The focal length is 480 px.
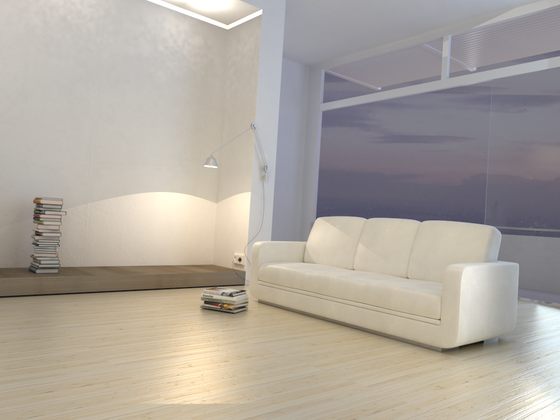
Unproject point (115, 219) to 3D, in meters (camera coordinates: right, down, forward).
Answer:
(-1.81, 0.10, 5.33)

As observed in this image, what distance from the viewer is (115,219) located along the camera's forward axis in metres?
5.33

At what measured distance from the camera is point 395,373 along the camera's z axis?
8.54ft

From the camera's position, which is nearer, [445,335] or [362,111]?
[445,335]

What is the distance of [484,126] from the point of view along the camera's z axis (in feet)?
37.1

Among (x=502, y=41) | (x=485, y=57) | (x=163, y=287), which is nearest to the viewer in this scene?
(x=163, y=287)

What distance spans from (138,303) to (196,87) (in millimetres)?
2948

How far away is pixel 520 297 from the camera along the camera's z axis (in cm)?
576

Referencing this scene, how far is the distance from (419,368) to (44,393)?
6.21ft

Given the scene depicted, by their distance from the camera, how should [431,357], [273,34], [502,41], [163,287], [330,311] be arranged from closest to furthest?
1. [431,357]
2. [330,311]
3. [163,287]
4. [273,34]
5. [502,41]

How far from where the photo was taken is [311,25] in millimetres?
6920

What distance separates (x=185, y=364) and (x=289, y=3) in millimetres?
5130

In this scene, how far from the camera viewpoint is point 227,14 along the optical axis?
19.3 feet

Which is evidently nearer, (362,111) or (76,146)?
(76,146)

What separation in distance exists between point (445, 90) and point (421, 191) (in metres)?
2.62

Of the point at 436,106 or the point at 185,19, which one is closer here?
the point at 185,19

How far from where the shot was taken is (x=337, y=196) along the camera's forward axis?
38.8 ft

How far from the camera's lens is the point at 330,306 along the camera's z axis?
3.82m

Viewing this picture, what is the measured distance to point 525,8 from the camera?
5915 mm

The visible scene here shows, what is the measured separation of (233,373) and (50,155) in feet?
11.4

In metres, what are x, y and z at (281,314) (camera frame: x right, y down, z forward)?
(0.02, 0.87, 4.04)

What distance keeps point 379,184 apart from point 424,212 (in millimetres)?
1236

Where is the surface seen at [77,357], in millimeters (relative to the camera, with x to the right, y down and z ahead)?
(-1054, 772, 2531)
